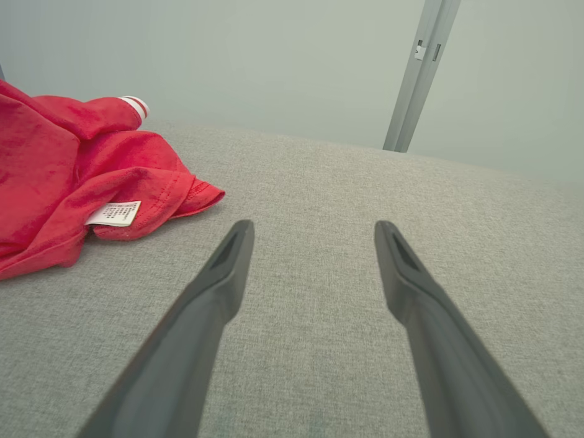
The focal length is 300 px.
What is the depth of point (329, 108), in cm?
68.7
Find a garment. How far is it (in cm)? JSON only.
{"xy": [22, 160], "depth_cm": 19.0}
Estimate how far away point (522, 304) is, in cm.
22.4
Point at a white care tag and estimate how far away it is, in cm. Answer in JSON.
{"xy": [115, 214], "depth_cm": 21.1}
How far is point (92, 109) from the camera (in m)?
0.250
